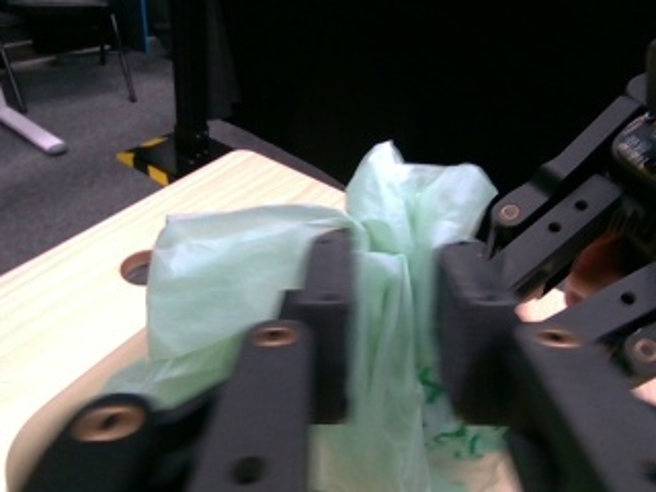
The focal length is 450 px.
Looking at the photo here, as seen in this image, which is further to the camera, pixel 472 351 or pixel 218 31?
pixel 218 31

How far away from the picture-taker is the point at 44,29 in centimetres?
213.7

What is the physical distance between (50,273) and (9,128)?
5.510 ft

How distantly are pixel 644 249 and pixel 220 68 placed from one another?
1586 mm

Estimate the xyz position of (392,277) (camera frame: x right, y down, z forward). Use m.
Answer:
(0.015, 0.007, 0.101)

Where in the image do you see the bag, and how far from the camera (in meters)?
(224,267), 0.131 meters

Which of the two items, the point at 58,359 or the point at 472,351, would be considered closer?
the point at 472,351

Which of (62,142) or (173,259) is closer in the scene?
(173,259)

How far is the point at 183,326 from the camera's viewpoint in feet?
0.42

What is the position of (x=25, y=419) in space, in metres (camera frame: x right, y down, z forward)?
(-0.207, 0.119, 0.314)

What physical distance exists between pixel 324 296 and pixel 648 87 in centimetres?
10.5

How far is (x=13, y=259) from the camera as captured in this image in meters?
1.25

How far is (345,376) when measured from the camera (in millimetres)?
83

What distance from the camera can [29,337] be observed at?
14.31 inches

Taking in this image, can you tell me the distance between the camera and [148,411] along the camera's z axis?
0.06 metres

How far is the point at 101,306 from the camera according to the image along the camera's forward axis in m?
0.40

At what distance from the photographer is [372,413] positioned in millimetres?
96

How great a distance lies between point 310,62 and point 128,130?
914mm
